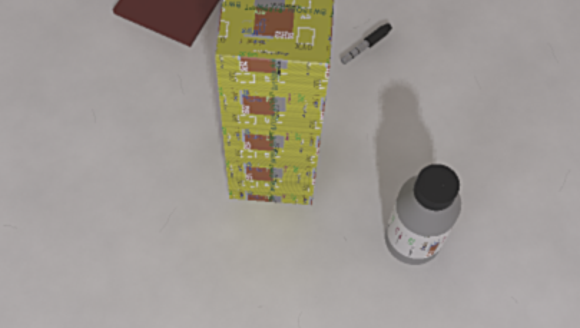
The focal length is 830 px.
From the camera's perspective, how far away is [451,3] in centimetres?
76.1

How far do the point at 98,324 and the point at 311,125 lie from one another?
0.745 ft

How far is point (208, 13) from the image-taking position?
2.430 ft

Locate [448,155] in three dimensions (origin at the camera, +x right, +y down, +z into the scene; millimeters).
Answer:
(133, -7, 694)

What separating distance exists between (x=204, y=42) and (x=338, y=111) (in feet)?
0.436

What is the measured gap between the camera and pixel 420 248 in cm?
61.7

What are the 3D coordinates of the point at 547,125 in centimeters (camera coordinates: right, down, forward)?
(22.0, -3.3, 70.9)

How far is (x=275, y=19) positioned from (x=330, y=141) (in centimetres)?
21.3

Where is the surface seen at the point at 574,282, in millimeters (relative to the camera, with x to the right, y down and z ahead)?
(225, 94, 648)

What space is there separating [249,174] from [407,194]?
4.73 inches

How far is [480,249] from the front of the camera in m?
0.658

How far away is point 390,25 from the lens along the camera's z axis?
73.9cm

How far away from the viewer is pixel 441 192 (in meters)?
0.565

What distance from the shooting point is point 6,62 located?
2.365 ft

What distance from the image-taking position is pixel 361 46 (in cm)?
72.9

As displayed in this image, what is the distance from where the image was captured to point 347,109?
71.0cm
